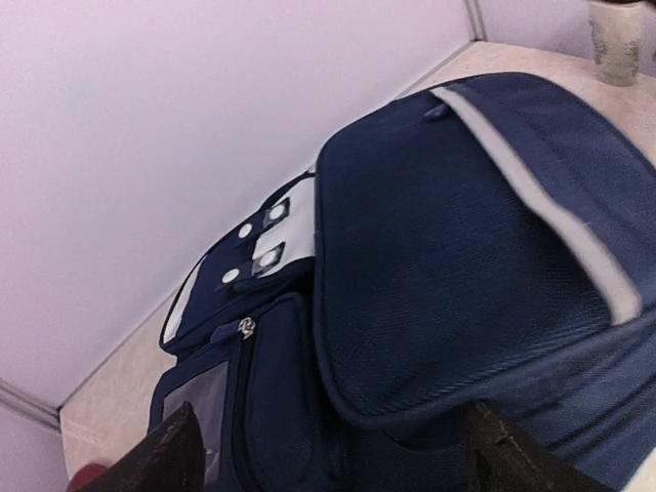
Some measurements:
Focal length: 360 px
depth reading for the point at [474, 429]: 3.7 in.
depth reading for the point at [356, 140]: 9.5 in.
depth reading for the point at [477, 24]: 26.7 in.
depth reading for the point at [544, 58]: 21.0 in.
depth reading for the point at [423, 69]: 26.1 in.
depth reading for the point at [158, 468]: 2.7 in.
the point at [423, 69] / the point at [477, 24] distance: 8.4 in.
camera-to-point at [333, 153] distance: 9.7 in.
